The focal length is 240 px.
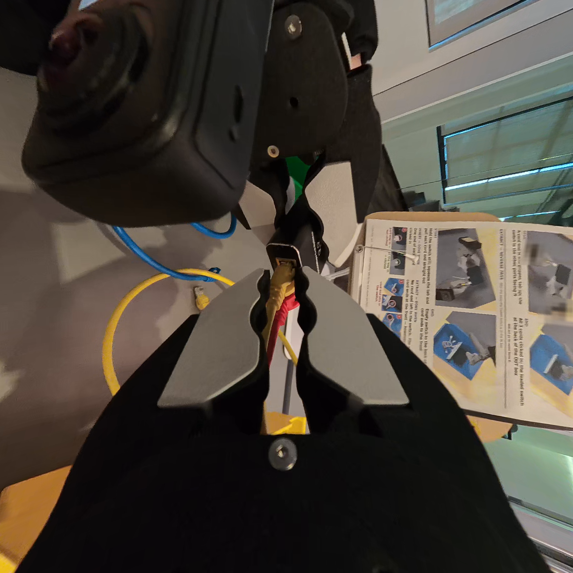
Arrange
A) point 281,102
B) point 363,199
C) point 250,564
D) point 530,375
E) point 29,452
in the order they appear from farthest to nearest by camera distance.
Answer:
point 530,375
point 29,452
point 363,199
point 281,102
point 250,564

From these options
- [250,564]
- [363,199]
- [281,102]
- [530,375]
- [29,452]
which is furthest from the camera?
[530,375]

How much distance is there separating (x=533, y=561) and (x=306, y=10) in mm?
142

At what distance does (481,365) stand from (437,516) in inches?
15.91

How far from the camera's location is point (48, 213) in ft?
0.654

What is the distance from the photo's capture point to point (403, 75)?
8.839ft

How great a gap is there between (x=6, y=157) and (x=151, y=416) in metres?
0.249

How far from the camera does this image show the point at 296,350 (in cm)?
49.9

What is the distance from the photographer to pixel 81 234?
0.217 meters

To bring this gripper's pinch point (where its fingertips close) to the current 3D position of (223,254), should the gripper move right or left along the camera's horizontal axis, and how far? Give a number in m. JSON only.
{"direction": "left", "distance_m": 0.090}

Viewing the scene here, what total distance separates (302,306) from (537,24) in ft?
12.533

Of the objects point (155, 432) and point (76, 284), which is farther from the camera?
point (76, 284)

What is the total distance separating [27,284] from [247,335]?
0.716 ft

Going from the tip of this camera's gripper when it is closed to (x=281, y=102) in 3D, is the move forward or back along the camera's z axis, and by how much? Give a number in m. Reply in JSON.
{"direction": "back", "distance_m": 0.049}

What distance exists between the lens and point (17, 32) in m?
0.173

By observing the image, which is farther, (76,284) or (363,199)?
(76,284)

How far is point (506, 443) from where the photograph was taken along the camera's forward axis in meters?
3.414

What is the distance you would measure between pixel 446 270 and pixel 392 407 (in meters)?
0.390

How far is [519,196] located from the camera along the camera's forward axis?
15.707 ft

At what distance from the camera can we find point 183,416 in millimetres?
61

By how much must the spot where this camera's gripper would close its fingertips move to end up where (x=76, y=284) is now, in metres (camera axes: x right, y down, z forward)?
(-0.186, 0.005, 0.069)

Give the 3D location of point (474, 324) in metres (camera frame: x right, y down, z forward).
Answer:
(0.279, 0.057, 0.357)

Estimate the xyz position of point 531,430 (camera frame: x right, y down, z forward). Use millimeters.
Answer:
(3269, 1916, 3206)

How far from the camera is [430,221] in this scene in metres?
0.396

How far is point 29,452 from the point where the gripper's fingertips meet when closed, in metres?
0.252

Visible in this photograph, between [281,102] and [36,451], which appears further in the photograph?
[36,451]

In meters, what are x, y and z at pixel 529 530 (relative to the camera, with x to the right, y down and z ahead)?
(2.659, 2.662, 2.627)
